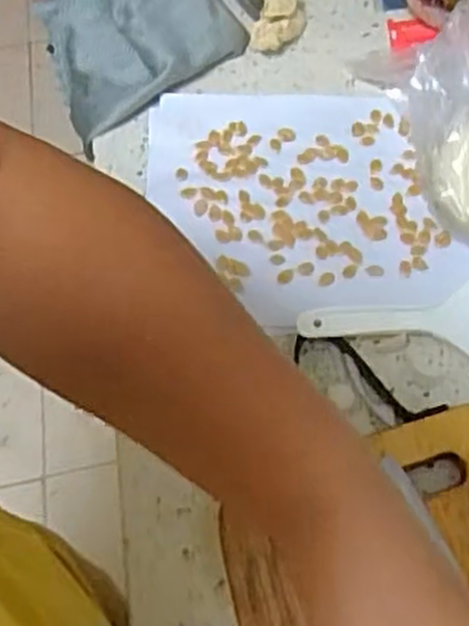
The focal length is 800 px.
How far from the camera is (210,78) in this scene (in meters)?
0.69

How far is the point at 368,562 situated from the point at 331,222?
39.5 cm

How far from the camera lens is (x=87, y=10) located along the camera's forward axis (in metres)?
0.70

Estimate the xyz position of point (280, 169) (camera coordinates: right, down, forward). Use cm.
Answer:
(3.7, -11.8, 64.7)

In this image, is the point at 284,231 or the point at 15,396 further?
the point at 15,396

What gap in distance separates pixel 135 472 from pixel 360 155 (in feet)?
0.96

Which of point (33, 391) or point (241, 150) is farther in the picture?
point (33, 391)

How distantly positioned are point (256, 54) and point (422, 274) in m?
0.25

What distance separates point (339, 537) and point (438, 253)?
1.260 feet

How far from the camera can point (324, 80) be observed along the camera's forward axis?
0.68 m

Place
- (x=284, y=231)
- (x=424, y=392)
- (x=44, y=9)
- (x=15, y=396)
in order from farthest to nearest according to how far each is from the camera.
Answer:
(x=15, y=396)
(x=44, y=9)
(x=284, y=231)
(x=424, y=392)

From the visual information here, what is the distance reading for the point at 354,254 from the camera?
0.61 metres

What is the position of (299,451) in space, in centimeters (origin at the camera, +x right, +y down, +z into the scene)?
(2.2, 4.3, 26.6)

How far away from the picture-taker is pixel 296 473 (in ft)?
0.87

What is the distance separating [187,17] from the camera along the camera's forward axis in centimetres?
69.1

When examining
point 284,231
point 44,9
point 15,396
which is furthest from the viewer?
point 15,396

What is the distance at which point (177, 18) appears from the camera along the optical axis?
691 millimetres

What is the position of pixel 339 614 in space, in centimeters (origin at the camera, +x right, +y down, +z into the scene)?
(3.4, 9.0, 26.3)

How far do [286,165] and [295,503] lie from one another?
42.2 cm

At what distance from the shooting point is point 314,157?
0.65 m

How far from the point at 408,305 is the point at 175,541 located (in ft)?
0.73

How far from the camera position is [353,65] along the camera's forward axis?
0.68 metres
